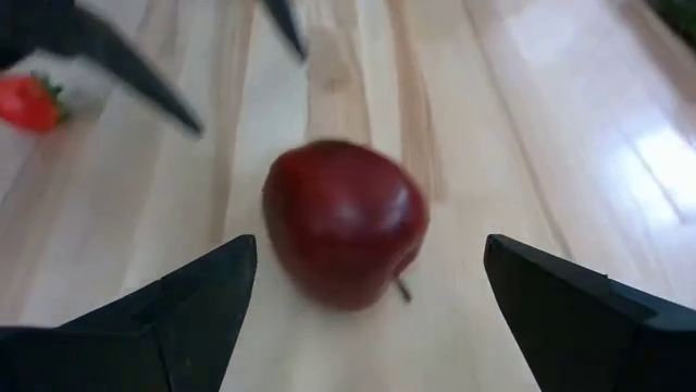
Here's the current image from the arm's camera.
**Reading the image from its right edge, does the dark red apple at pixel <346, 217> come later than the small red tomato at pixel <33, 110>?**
no

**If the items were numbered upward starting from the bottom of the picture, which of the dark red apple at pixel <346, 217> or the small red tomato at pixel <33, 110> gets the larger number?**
the small red tomato

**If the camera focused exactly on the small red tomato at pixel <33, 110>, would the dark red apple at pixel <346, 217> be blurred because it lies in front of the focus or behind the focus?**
in front of the focus

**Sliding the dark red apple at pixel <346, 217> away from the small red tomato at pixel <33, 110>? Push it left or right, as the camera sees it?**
right

